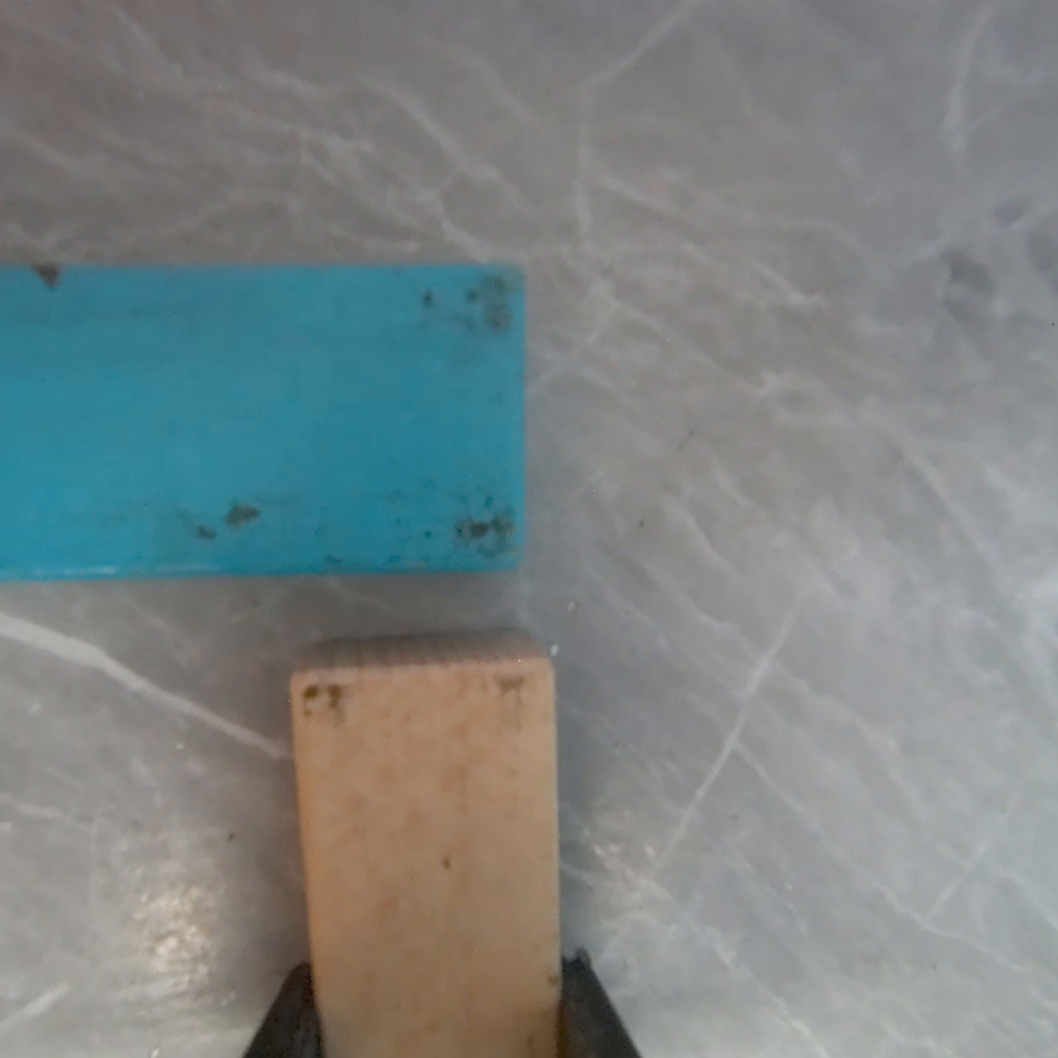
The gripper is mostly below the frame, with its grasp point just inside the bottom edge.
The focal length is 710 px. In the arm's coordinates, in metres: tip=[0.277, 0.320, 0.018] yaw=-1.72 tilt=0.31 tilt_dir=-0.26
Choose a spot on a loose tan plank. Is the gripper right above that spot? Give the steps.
Loose tan plank: pixel (425, 792)
Spot straight below the gripper: (450, 1005)
Offset right in the picture ≈ -0.003 m
Offset up in the picture ≈ 0.033 m
Picture right, in the arm's axes = (cos(yaw), sin(yaw)) = (cos(-1.72), sin(-1.72)) = (-0.149, -0.989)
Picture up, in the arm's axes = (-sin(yaw), cos(yaw)) = (0.989, -0.149)
Move = offset right * picture right + offset up * picture up = -0.003 * (-0.149, -0.989) + 0.033 * (0.989, -0.149) = (0.033, -0.002) m
Target = tip + move = (0.277, 0.320) + (0.033, -0.002) = (0.310, 0.318) m
Length of the move = sqrt(0.033^2 + (-0.002)^2) = 0.033 m
Lined up (within 0.02 m)? 0.033 >= 0.02, so no
